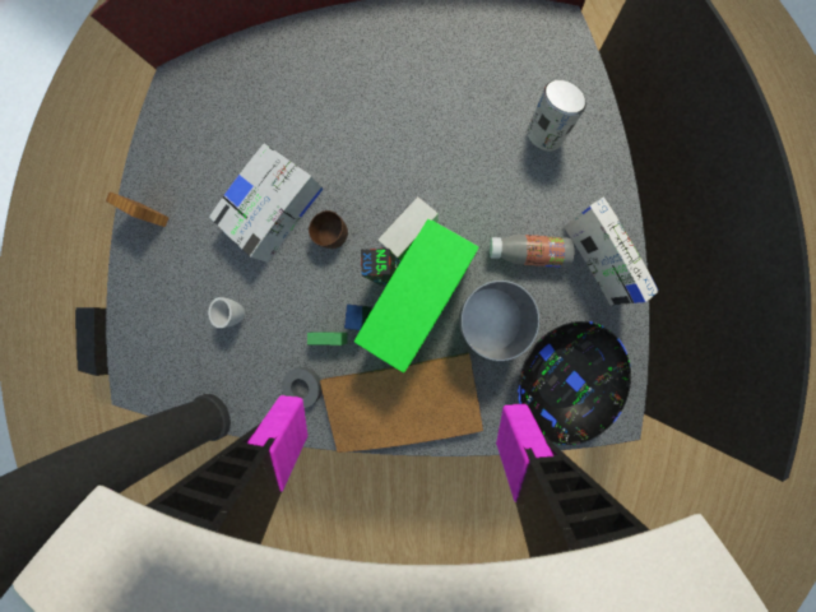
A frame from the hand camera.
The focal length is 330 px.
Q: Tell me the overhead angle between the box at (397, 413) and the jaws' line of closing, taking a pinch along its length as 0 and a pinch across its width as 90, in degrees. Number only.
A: 13
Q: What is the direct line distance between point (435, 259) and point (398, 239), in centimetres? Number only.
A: 10.6
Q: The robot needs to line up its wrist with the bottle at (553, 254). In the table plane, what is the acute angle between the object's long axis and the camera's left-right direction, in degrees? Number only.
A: 3
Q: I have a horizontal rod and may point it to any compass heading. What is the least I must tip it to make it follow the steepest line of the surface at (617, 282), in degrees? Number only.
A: 90
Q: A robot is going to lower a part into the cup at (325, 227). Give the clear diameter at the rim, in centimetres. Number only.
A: 5.3
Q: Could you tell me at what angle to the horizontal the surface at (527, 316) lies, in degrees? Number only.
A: 88
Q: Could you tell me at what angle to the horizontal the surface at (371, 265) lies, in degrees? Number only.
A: 0
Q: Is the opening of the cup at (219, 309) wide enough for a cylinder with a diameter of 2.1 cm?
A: yes
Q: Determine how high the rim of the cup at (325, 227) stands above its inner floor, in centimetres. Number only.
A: 3.7
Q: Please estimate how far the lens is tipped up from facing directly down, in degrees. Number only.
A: 6
